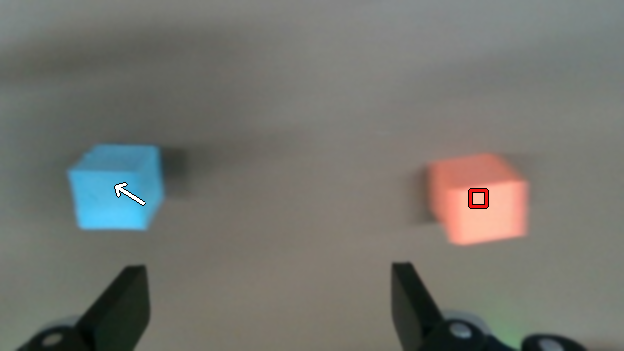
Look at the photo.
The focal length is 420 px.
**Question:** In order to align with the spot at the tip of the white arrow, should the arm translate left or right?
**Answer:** left

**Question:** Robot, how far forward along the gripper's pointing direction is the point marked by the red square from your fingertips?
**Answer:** 20.9 cm

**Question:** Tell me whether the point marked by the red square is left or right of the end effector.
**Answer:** right

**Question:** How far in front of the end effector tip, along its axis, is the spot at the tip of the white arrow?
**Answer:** 20.3 cm

